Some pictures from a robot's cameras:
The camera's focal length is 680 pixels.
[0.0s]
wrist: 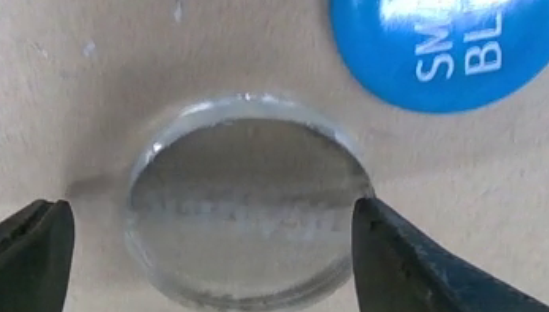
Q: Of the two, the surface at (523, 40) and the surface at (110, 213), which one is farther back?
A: the surface at (110, 213)
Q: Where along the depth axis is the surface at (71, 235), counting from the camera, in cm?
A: 15.0 cm
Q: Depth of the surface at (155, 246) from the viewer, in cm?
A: 16.8 cm
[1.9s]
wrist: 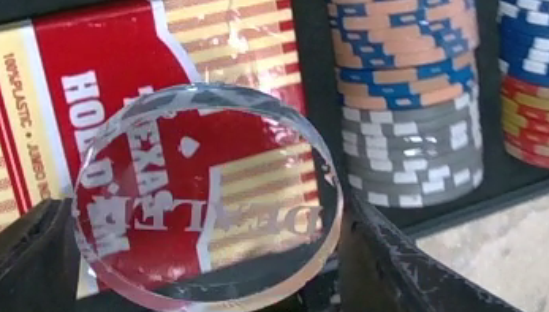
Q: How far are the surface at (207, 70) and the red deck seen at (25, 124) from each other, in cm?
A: 4.1 cm
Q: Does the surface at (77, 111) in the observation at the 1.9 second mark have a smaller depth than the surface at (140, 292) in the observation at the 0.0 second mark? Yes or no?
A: yes
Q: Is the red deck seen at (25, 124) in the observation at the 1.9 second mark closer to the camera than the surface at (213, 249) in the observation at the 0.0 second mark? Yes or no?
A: yes
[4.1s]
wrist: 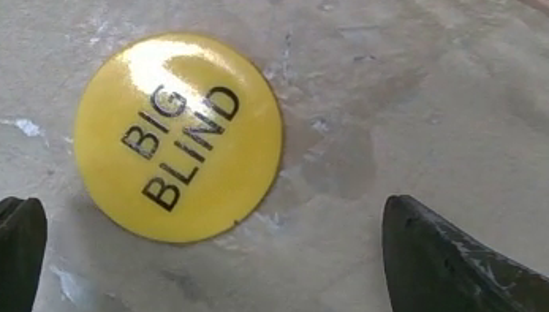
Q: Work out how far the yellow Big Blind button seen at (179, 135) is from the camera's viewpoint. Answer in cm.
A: 16.1 cm
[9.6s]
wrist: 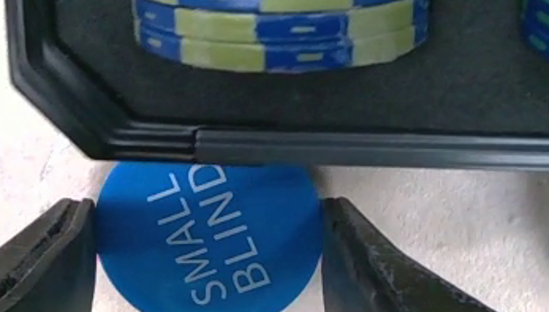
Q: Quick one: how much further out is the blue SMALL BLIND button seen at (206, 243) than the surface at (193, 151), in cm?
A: 5.1 cm
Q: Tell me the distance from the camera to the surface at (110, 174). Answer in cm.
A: 14.2 cm
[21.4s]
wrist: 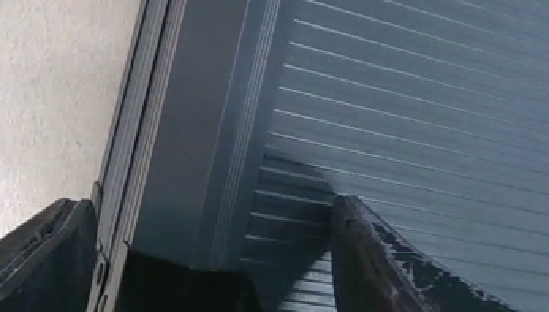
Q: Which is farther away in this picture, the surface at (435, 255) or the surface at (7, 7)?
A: the surface at (7, 7)
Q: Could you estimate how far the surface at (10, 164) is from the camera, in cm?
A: 22.0 cm
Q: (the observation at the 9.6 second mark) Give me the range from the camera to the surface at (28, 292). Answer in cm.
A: 9.1 cm
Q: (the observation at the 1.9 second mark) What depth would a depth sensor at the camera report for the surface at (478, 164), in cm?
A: 18.4 cm
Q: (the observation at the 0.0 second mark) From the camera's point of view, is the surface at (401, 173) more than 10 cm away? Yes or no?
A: yes
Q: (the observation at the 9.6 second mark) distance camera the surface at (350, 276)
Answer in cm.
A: 9.9 cm
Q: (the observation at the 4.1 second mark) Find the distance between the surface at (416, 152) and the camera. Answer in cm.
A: 16.7 cm
